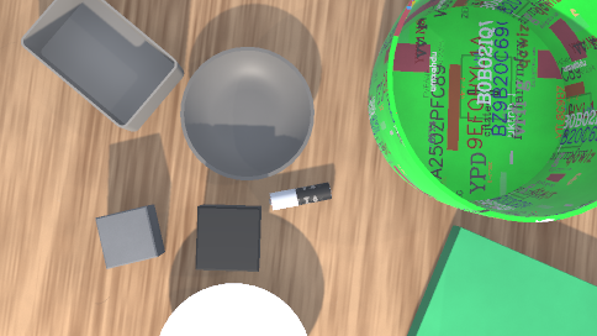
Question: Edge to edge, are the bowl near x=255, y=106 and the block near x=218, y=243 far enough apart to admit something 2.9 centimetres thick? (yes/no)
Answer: No.

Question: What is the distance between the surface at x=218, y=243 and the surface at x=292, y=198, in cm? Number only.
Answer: 7.5

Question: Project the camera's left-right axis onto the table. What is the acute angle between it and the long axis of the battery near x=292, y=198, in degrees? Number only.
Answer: 11

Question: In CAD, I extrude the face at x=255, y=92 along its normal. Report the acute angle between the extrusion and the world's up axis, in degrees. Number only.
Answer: 0

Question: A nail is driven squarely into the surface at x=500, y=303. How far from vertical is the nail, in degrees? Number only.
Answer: 0

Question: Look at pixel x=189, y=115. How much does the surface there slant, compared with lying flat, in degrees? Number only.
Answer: 53

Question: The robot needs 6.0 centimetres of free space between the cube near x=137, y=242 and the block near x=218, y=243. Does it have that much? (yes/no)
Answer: No.

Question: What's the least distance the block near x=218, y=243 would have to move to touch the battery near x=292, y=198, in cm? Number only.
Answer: 0.7

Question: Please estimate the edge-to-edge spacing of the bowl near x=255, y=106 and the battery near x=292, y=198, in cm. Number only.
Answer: 1.9

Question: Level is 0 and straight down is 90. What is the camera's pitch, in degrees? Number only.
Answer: 87

